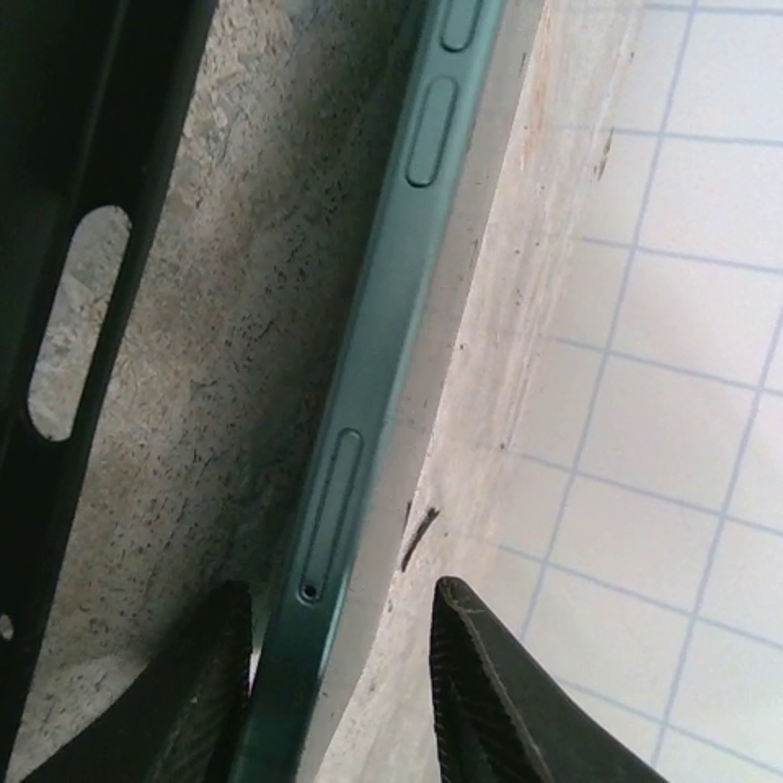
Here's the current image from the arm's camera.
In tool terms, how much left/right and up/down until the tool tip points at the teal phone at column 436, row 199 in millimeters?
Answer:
11 mm to the right, 59 mm up
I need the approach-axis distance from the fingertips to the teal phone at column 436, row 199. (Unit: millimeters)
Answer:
7 mm
